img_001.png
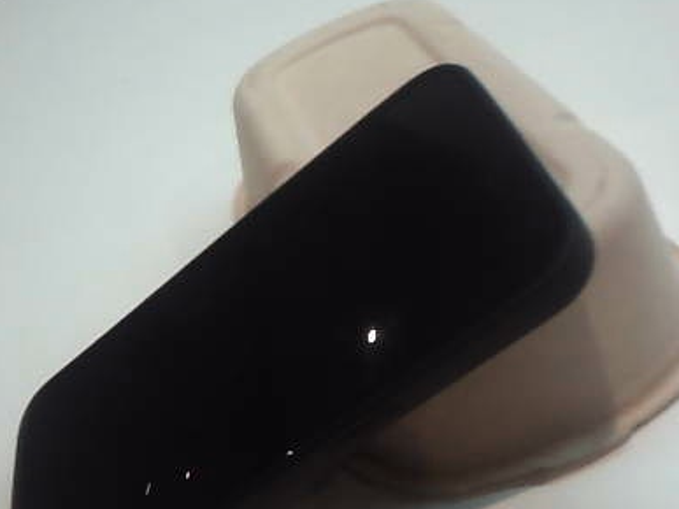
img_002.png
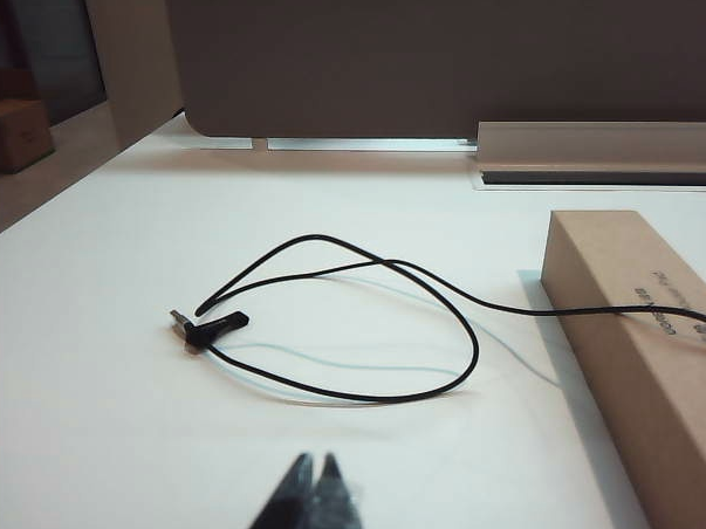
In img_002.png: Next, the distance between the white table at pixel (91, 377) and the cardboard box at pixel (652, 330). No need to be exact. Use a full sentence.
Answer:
The real-world distance between the white table at pixel (91, 377) and the cardboard box at pixel (652, 330) is approximately 0.35 meters.
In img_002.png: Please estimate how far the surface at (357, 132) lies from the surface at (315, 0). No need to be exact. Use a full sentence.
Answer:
A string stretched from the surface at (357, 132) to the surface at (315, 0) would measure 0.18 meters.
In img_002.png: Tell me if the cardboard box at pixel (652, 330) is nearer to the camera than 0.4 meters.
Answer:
yes
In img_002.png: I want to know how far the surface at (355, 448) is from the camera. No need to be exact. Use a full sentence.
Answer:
In camera coordinates, the surface at (355, 448) has a depth of 0.30 meters.
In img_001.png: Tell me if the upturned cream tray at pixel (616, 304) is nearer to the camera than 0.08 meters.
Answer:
no
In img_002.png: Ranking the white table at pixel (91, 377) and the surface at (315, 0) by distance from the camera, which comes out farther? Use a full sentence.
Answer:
Of the white table at pixel (91, 377) and the surface at (315, 0), the one with the larger depth is the surface at (315, 0).
